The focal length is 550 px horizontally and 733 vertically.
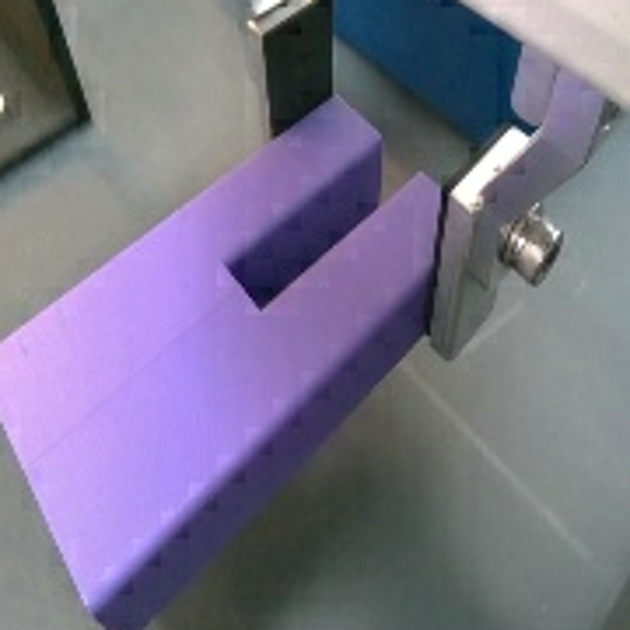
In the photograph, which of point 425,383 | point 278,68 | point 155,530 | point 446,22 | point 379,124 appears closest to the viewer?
point 155,530

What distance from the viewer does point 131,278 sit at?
0.13m

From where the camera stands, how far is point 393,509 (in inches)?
6.22

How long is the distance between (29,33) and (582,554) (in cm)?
26.3

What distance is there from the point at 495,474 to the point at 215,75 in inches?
7.68

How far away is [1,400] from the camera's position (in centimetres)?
11.9

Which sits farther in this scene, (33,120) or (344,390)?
(33,120)

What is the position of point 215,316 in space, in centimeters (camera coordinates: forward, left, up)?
(12.8, 2.3, 0.0)

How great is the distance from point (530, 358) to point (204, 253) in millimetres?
111

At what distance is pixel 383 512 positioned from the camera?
0.16 m

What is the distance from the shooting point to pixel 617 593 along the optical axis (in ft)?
0.46

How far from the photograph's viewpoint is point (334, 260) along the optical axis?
0.13 m

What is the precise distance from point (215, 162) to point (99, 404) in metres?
0.14

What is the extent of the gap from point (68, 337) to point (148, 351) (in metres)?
0.02

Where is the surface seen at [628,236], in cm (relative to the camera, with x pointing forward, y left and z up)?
(20.6, -12.2, 2.3)

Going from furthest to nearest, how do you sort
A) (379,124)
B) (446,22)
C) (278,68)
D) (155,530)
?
(379,124) > (446,22) > (278,68) > (155,530)

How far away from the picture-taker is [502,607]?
0.14 metres

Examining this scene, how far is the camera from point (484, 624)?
14.0 centimetres

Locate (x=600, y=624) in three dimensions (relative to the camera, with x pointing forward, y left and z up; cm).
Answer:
(13.8, -7.6, -6.2)

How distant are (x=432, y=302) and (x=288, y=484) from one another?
0.201 feet

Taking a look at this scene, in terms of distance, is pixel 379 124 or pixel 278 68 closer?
pixel 278 68

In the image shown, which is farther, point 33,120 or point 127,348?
point 33,120

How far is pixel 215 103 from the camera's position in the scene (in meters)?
0.26
